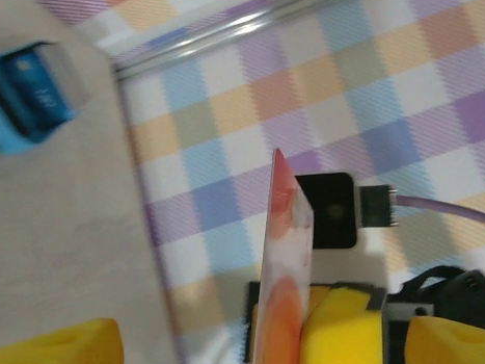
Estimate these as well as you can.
Advance the TCP 1.1 cm along its approach direction: would it remain short of the card at (281, 297)? Reply YES or NO.
Answer:
YES.
Estimate how far the card at (281, 297) sits to the left or right of the gripper tips. Report lengths in centimetres. Count right as positive.
Answer:
+0.6
